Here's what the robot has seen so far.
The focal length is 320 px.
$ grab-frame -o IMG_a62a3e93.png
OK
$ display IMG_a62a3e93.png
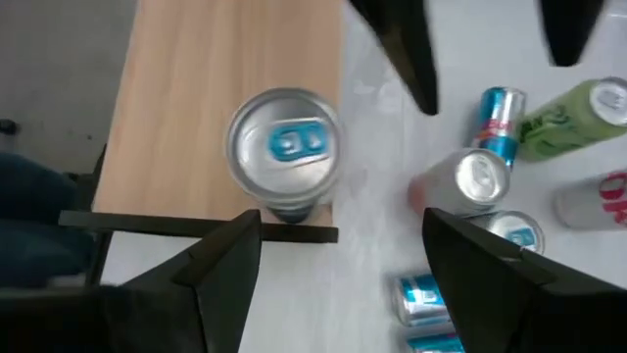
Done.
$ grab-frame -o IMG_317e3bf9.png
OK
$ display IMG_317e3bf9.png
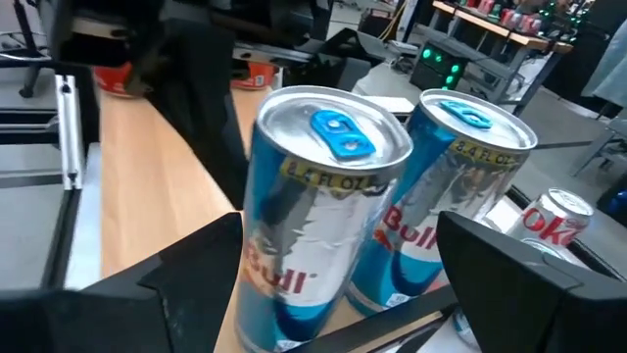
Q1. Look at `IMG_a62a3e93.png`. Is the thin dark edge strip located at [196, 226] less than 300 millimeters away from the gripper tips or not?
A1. Yes.

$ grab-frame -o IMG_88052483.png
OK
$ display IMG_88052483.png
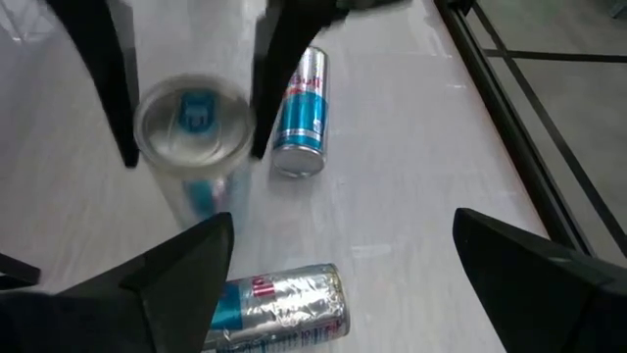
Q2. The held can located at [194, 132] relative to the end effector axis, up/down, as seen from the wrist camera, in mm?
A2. Just 26 millimeters up.

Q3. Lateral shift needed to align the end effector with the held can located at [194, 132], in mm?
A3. Probably 61 millimeters left.

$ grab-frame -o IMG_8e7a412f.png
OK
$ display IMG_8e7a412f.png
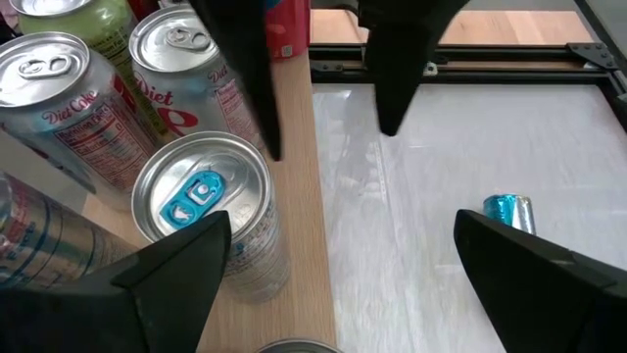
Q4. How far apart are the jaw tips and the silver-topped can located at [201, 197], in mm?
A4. About 56 millimeters from the silver-topped can located at [201, 197].

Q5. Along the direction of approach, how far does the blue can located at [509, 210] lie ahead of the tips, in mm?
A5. Approx. 228 millimeters.

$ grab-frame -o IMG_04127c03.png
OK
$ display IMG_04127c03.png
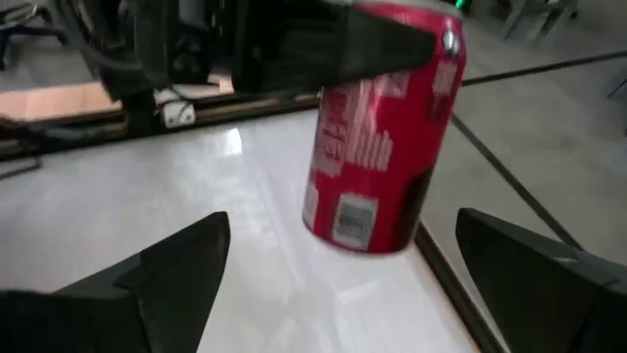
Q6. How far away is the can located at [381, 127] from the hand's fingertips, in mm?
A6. 51 millimeters in a straight line.

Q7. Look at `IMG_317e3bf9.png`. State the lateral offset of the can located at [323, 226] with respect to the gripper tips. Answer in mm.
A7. Something like 7 millimeters left.

